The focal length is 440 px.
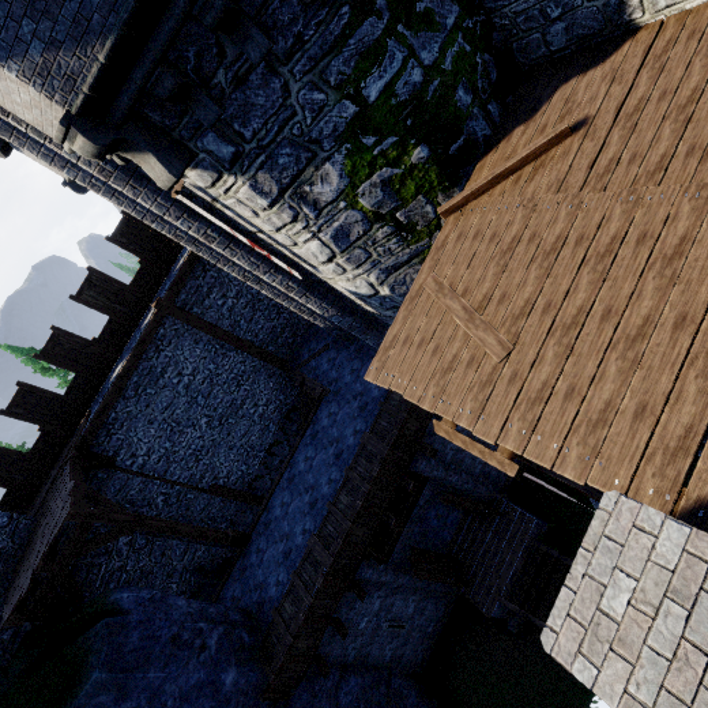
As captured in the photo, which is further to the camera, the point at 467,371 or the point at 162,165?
the point at 162,165

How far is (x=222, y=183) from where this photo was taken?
680 centimetres

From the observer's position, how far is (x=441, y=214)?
6.51m

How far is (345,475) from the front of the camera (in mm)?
11829

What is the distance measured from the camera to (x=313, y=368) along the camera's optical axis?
1533 cm

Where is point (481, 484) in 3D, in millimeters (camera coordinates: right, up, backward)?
(3949, -4000, -13374)

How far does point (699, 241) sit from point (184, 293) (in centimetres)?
1372

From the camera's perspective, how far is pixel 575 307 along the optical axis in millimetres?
4342

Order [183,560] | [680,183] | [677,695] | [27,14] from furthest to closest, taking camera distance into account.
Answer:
1. [183,560]
2. [27,14]
3. [680,183]
4. [677,695]

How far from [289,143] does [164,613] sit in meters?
11.3

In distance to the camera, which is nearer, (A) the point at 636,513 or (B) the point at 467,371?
(A) the point at 636,513

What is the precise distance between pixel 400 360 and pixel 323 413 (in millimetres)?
8166

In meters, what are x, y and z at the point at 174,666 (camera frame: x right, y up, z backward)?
(-4.13, -7.24, -10.50)

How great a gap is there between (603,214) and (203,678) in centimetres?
1256

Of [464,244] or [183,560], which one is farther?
[183,560]

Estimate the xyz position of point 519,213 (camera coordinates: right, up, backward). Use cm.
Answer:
(214, 182, -548)

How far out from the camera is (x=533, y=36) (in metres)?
6.18

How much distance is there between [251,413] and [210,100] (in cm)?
1240

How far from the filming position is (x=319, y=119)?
5980mm

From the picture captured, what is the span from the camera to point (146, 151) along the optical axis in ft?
19.5

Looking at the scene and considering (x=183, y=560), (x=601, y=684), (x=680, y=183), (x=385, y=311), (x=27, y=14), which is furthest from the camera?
(x=183, y=560)

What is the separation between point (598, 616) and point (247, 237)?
27.4ft

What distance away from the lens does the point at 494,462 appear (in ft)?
14.5
